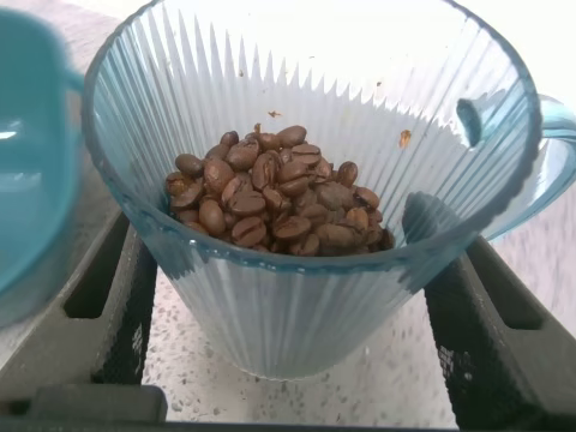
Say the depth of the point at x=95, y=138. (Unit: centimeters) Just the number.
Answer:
7.1
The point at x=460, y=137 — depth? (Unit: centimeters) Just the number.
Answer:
10.5
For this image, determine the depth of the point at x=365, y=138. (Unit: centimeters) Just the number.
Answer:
13.6
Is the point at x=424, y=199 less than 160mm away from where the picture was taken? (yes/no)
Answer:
Yes.
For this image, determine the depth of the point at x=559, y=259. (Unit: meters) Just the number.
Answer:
0.280
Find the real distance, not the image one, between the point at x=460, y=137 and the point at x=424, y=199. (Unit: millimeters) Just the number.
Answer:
20
